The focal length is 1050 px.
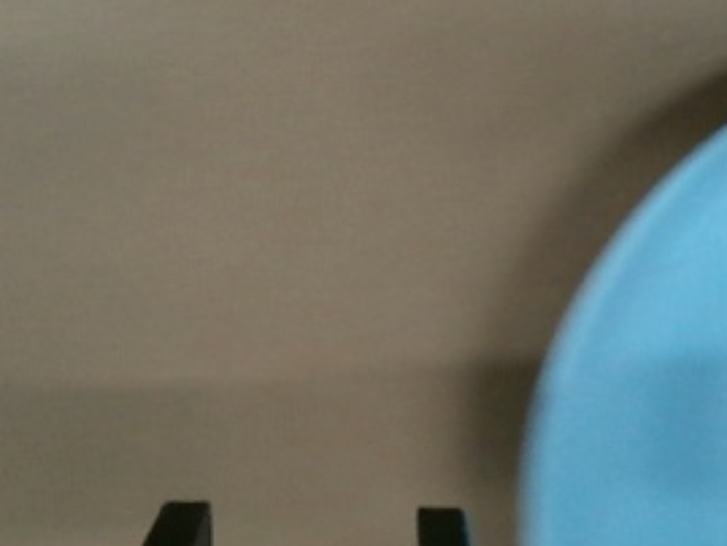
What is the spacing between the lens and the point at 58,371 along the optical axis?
247 mm

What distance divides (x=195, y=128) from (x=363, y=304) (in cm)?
5.5

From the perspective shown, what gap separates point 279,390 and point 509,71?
0.294ft

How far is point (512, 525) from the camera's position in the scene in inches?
9.92

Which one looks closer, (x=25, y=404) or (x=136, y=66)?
(x=136, y=66)

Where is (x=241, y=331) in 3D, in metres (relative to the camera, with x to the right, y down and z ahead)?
(-0.028, 0.013, 0.243)

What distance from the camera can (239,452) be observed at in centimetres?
25.0

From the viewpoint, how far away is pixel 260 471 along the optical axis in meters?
0.251

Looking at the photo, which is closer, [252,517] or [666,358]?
[666,358]

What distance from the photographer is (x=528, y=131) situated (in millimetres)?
228

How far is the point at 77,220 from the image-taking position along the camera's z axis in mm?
238

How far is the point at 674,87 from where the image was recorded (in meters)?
0.224

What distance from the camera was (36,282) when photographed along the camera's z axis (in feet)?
0.794

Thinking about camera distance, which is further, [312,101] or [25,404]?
[25,404]

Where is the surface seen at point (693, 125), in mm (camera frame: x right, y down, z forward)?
(72, -32, 226)

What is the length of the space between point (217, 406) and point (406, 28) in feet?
0.319

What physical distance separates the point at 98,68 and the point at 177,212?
0.036 metres

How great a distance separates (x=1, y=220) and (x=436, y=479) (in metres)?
0.117

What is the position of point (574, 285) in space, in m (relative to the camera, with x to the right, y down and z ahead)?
(0.047, 0.002, 0.237)

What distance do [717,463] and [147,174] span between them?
5.68 inches

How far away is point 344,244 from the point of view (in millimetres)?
237
